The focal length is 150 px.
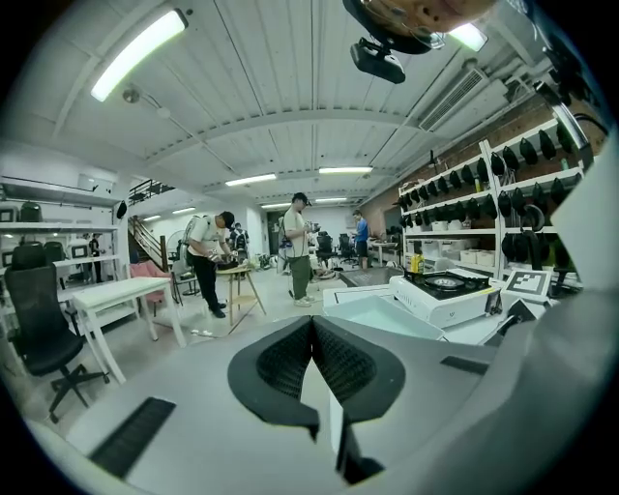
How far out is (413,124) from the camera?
169.9cm

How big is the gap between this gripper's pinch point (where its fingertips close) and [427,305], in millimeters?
320

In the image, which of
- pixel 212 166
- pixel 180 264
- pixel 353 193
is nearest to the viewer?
pixel 180 264

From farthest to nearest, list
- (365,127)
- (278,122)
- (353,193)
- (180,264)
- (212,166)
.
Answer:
(353,193)
(212,166)
(180,264)
(365,127)
(278,122)

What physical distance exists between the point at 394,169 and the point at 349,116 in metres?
2.863

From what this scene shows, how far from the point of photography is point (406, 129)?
70.71 inches

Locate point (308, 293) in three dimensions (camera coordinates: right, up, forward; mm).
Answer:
(-34, -929, 2750)

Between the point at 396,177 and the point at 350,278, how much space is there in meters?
4.100

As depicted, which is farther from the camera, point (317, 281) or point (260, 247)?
point (260, 247)

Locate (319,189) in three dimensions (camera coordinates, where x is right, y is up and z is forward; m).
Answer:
(0.366, 2.069, 5.235)

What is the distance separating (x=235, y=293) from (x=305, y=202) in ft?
7.896

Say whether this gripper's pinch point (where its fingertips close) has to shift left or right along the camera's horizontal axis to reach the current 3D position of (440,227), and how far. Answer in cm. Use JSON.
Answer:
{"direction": "right", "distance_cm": 207.2}

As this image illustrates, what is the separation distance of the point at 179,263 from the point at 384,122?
453.8cm

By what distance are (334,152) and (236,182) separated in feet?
7.836

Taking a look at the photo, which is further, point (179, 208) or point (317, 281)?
point (179, 208)

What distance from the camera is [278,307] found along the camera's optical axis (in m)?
2.256

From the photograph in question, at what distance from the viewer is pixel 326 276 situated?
3.744 meters

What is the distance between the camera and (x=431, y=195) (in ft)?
6.641

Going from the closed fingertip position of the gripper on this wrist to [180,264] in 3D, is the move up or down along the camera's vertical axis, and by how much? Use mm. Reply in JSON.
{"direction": "down", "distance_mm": 339}

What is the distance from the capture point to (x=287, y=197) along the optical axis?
521.6 centimetres

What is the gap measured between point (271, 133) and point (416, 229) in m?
3.255

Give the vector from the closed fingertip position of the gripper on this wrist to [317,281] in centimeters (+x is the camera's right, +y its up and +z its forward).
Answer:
(18.2, -81.9, 333.3)

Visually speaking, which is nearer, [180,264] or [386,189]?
[180,264]

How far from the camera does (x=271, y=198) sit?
518.0cm

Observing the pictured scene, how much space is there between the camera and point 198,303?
235.1 centimetres

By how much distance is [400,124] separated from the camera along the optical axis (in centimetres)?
170.7

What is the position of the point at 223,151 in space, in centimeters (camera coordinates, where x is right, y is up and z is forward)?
(-174.7, 192.3, 242.7)
